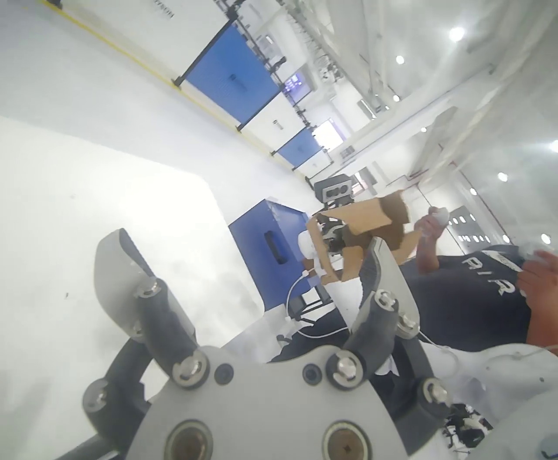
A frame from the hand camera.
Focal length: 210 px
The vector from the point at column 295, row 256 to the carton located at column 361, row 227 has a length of 0.61 meters.
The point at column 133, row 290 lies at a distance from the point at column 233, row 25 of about 3.60 meters.
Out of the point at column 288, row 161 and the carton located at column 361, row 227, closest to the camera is the carton located at column 361, row 227.
